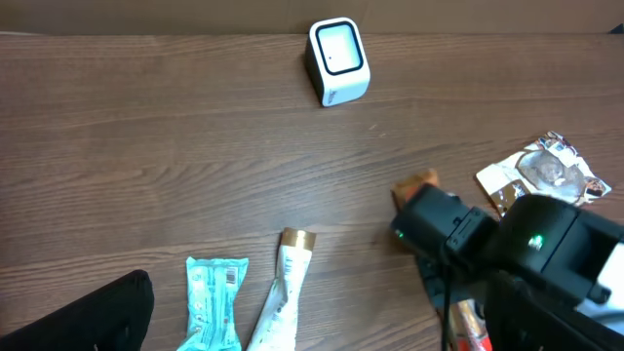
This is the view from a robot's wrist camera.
How far in front of the tool tip does the package near x=215, y=276 sit along the gripper's pointing direction, ignoring sideways offset? Round it. Answer: approx. 26 cm
Do we move right or left to line up with the package near x=215, y=276? Answer: left
